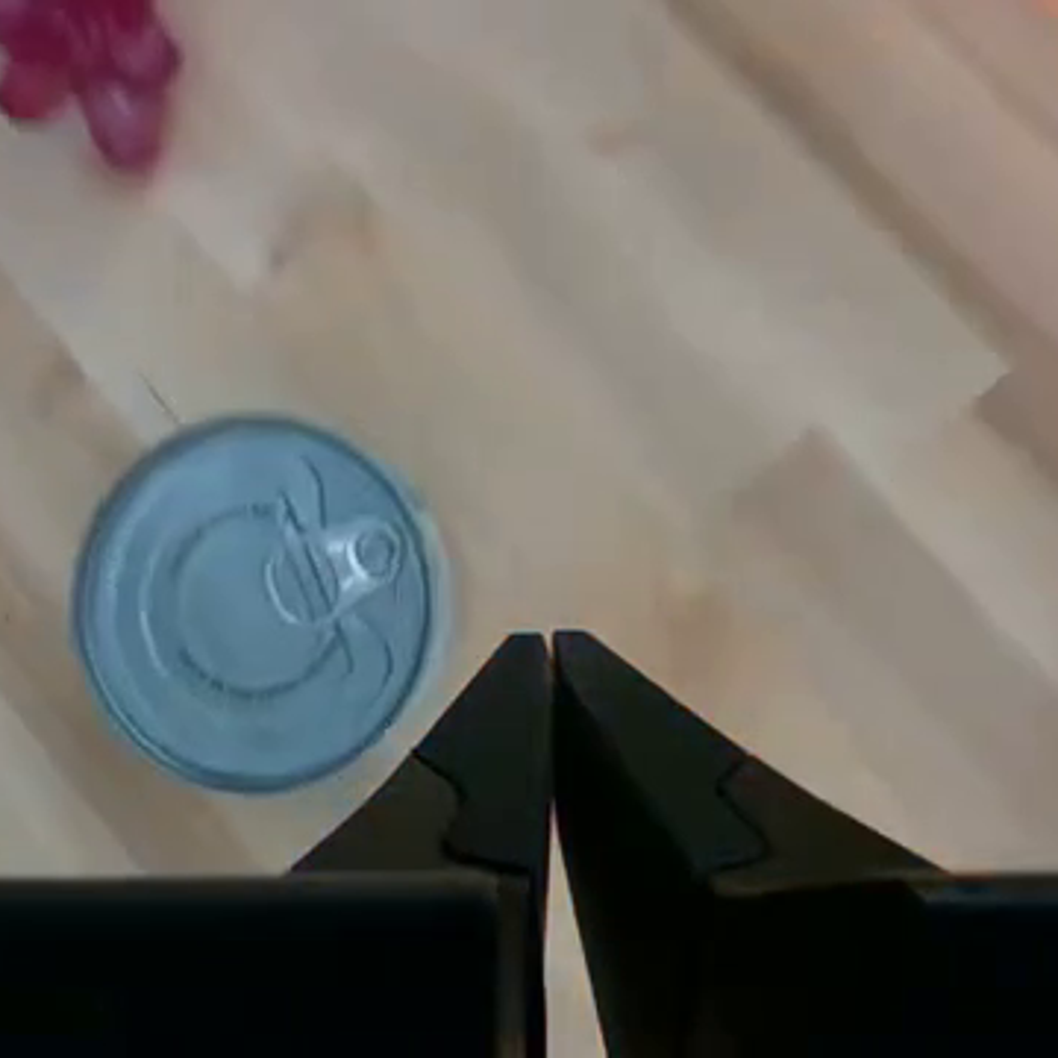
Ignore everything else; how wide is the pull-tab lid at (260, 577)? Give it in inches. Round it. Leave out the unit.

3

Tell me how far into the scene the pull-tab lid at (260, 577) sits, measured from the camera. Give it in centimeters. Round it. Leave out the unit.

22

